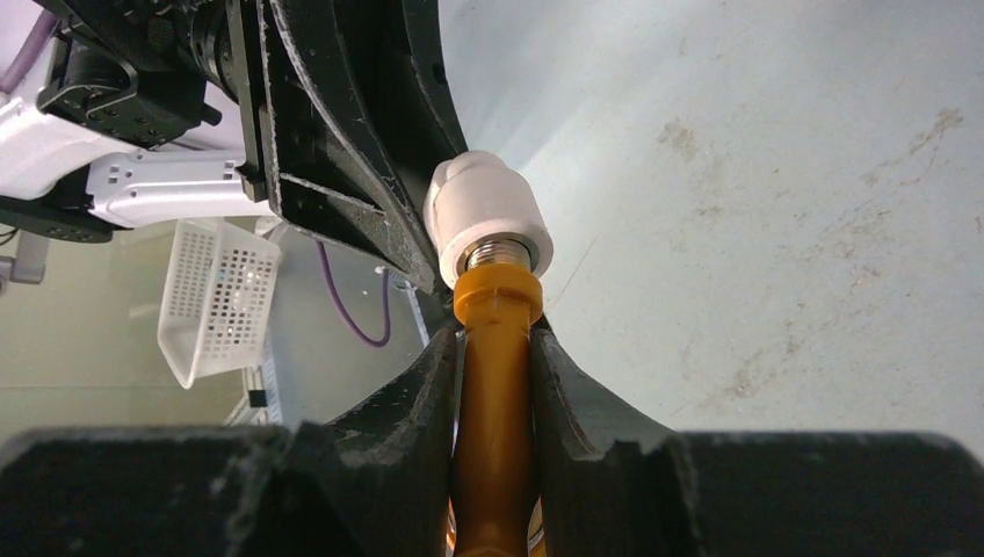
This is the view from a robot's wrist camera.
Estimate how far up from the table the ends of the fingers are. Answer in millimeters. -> 217
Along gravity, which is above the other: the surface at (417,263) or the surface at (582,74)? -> surface at (417,263)
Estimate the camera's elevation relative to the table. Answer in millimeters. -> 324
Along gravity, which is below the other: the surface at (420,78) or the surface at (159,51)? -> surface at (420,78)
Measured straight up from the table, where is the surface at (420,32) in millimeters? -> 217
